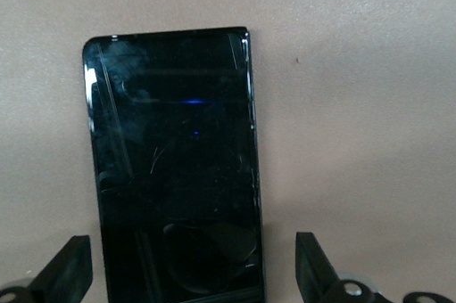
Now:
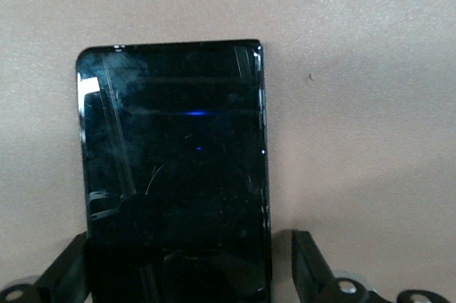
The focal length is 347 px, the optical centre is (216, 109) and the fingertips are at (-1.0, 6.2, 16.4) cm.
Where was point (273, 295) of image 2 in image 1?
[265, 270]
